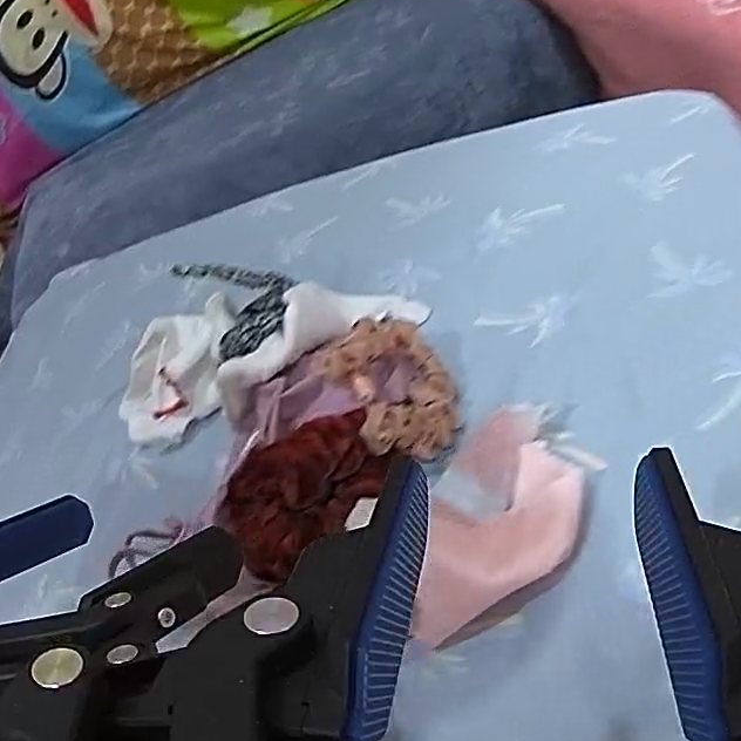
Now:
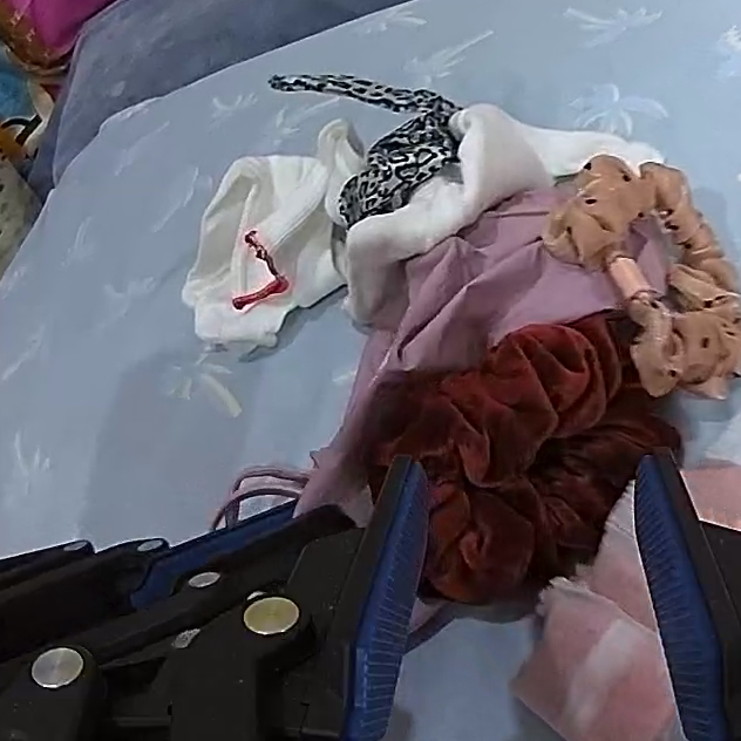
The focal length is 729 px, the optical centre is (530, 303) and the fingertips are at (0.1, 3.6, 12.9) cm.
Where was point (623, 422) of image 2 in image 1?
[371, 471]
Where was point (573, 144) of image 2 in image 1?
[371, 305]
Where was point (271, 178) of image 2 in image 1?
[176, 332]
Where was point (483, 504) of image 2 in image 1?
[294, 519]
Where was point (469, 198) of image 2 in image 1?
[288, 348]
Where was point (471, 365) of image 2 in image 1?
[283, 439]
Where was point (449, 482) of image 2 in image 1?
[275, 506]
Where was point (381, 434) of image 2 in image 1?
[236, 481]
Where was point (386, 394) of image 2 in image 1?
[243, 463]
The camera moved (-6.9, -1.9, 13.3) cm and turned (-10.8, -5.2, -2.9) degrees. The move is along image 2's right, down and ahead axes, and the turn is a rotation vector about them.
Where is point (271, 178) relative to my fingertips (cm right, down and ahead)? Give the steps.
Match in image 1: (176, 332)
Lens distortion: too large to triangulate
Depth: about 27.6 cm
Right of the camera: about -10.4 cm
Down from the camera: about -5.0 cm
From the fingertips = (right, down, depth) - fingertips = (-10.4, -5.0, 27.6) - (0.1, 3.6, 12.9) = (-10.5, -8.6, 14.7) cm
Would the fingertips close on that exact spot? no
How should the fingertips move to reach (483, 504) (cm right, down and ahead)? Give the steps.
Match in image 1: (294, 519)
Lens distortion: too large to triangulate
Depth: about 16.0 cm
Right of the camera = (x - centre x) * depth / focal length = (483 - 530) * 16.0 / 729 = -1.0 cm
Down from the camera = (y - centre y) * depth / focal length = (504 - 303) * 16.0 / 729 = 4.4 cm
From the fingertips = (right, down, depth) - fingertips = (-1.0, 4.4, 16.0) - (0.1, 3.6, 12.9) = (-1.1, 0.8, 3.1) cm
Would the fingertips close on that exact spot? no
